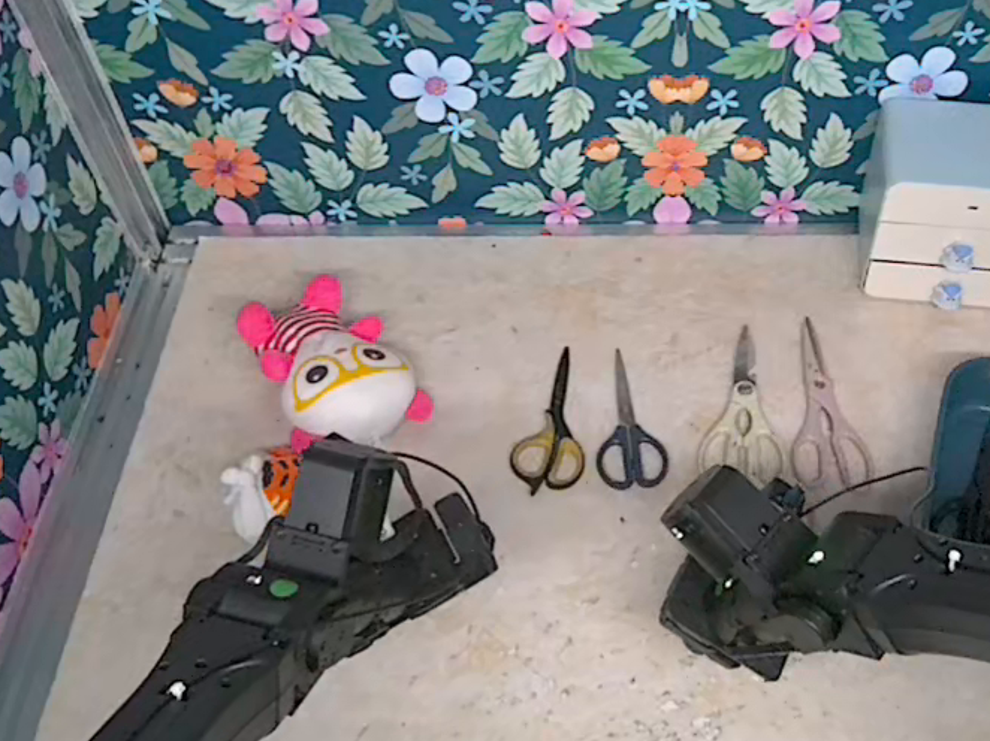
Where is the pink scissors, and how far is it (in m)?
(824, 450), 1.050 m
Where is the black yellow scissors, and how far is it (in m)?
(552, 454), 1.036 m
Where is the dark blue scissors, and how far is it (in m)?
(630, 453), 1.048 m
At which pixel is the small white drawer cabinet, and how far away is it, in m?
(959, 199), 1.060 m
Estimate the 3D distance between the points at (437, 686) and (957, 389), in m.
0.535
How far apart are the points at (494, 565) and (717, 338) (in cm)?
43.6
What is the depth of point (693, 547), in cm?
73.6
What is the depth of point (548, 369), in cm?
110.9
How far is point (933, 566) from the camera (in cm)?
61.1
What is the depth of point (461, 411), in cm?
108.4
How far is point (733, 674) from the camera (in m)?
0.911
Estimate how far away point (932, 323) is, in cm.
115.4
